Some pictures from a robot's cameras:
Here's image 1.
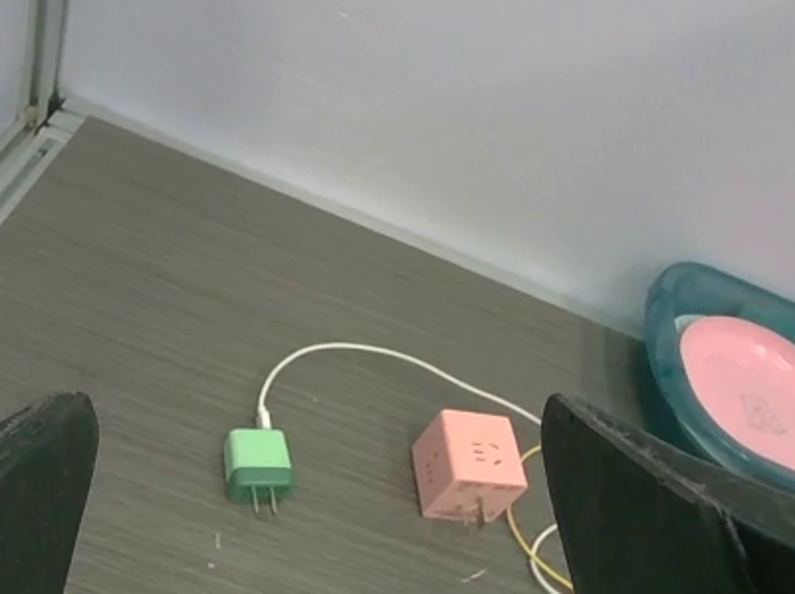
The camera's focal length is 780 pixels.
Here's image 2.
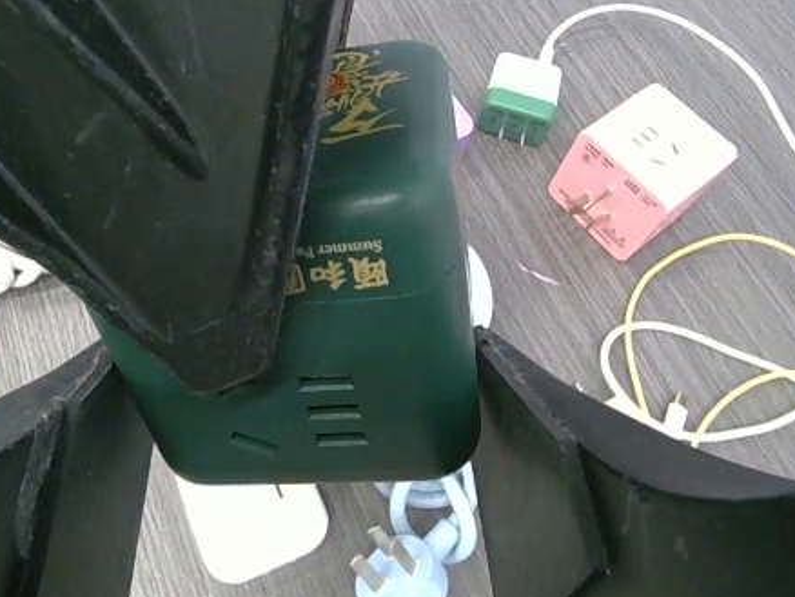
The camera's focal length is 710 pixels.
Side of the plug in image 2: right.
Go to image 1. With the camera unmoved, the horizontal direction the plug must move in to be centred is right.
